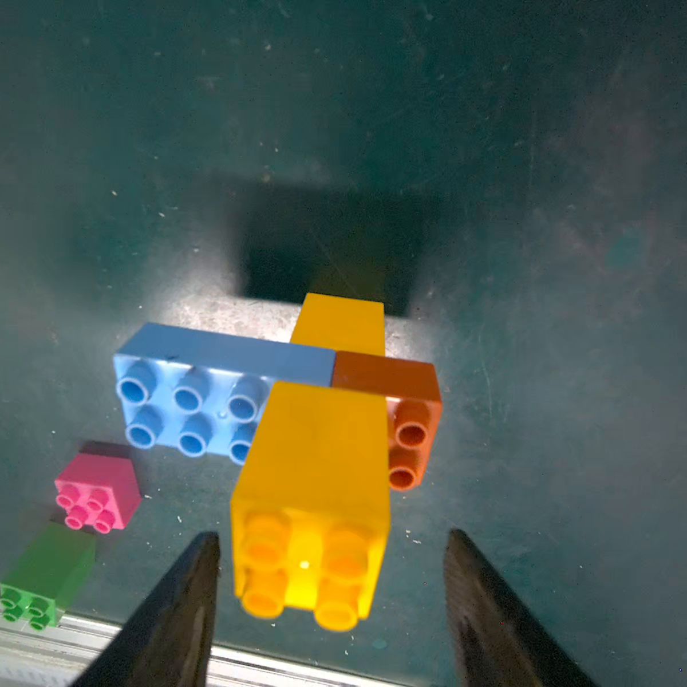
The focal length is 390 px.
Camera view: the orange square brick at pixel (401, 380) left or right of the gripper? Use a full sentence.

To line up with the orange square brick at pixel (401, 380), the gripper must shift right.

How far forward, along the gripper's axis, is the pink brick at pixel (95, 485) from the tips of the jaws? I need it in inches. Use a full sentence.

The axial distance from the jaws to the pink brick at pixel (95, 485) is 3.4 in.

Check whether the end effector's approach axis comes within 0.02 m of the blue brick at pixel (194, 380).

no

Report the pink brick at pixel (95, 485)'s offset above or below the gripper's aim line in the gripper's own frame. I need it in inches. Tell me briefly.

Move 2.6 in down.

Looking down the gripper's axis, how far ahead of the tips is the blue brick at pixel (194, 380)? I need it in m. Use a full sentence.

Counting only the direction the gripper points, the blue brick at pixel (194, 380) is ahead of the jaw tips by 0.029 m.

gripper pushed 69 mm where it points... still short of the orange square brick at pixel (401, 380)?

no

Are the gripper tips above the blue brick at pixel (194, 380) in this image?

No.

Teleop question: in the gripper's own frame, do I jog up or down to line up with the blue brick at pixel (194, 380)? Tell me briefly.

You'd move up.

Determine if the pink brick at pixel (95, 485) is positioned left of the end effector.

yes

